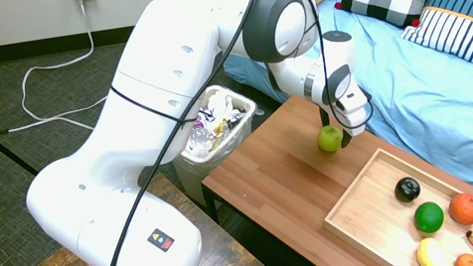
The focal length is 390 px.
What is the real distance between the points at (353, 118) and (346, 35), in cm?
20.5
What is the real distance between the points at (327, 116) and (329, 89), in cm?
28.3
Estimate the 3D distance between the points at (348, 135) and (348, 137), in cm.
1.0
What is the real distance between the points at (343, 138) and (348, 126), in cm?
8.1
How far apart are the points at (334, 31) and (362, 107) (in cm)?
20.2
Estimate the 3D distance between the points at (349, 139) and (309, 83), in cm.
28.2
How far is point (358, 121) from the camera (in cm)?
97.4
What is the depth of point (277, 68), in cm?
86.8
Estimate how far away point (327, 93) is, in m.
0.859
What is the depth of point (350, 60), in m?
0.915
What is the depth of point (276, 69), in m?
0.871
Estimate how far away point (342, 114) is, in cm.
100.9
